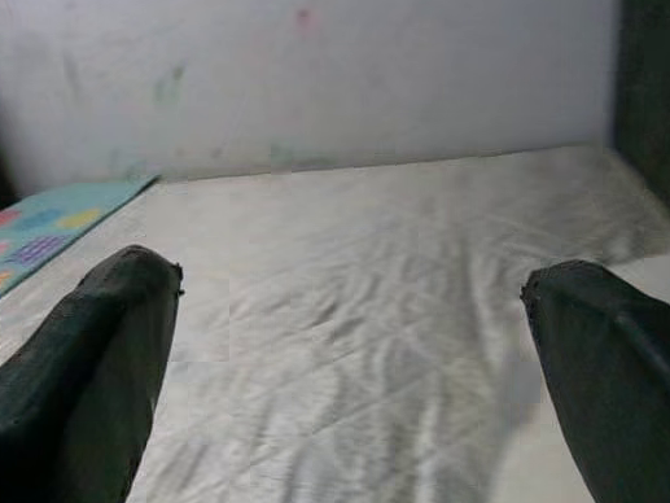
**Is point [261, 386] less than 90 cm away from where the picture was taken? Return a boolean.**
True

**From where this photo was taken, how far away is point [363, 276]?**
88.5 cm.

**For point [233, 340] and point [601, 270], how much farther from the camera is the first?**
68.4 cm.

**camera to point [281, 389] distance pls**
66.6 cm.

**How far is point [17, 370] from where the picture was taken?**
6.0 cm.

